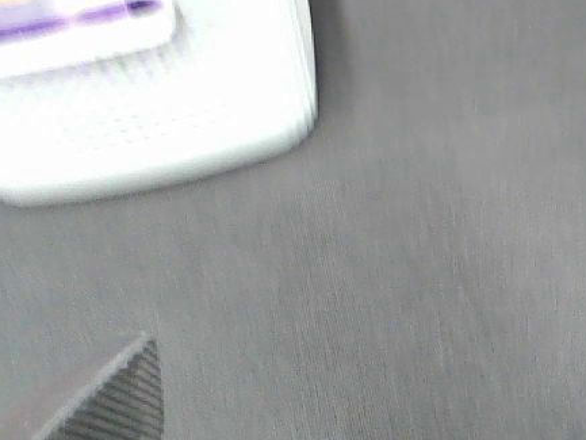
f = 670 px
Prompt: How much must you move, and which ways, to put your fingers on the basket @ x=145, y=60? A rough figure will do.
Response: left 125 mm, up 17 mm and forward 263 mm

